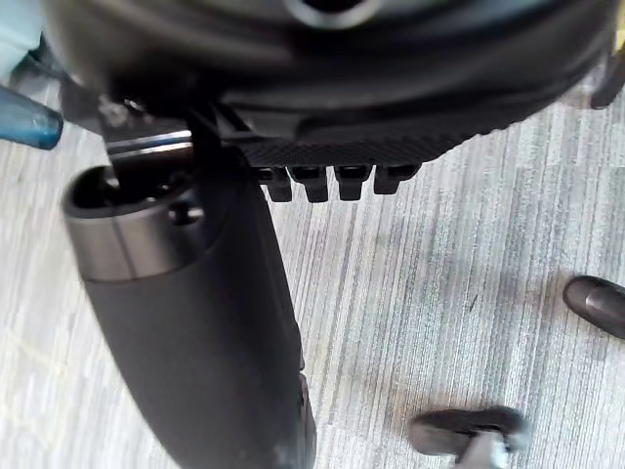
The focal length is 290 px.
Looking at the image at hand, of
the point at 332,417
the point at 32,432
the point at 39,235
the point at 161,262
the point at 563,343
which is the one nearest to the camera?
the point at 161,262

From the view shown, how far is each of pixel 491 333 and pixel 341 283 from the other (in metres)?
0.277

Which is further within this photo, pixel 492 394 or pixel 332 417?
pixel 332 417

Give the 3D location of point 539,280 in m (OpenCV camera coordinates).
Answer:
(0.364, 0.069, 0.481)

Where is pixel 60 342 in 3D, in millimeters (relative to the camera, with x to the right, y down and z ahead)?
(-905, 364, 1026)

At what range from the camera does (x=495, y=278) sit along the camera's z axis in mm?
504

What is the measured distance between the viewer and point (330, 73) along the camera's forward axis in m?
0.042

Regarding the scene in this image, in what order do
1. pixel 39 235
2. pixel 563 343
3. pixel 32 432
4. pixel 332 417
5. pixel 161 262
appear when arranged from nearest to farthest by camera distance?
pixel 161 262 → pixel 563 343 → pixel 332 417 → pixel 32 432 → pixel 39 235

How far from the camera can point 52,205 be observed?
1.211m

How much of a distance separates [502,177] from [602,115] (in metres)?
0.176

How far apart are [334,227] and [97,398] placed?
902 mm

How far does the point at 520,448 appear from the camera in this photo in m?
0.460

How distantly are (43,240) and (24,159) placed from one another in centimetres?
54.1

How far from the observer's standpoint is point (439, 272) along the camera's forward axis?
53.9 centimetres

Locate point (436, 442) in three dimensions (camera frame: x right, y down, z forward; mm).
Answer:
(200, 342, 495)

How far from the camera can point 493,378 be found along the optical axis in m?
0.486

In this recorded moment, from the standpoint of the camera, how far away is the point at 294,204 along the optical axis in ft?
2.241

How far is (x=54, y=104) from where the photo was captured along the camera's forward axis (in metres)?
1.192

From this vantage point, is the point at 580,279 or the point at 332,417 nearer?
the point at 580,279

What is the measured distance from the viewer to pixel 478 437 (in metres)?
0.470

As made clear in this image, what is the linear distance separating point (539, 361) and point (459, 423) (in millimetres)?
165

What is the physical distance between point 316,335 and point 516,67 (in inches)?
24.18

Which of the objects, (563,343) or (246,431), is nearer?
(246,431)
